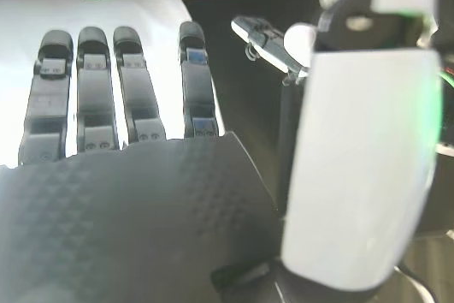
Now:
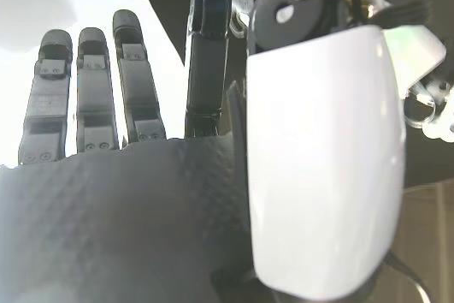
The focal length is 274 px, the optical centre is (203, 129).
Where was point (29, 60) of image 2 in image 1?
hidden
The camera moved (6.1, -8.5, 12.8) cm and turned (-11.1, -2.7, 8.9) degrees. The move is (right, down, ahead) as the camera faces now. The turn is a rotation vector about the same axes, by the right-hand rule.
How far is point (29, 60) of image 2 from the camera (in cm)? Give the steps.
Match in image 1: hidden, so can't triangulate
Depth ≈ 30.6 cm
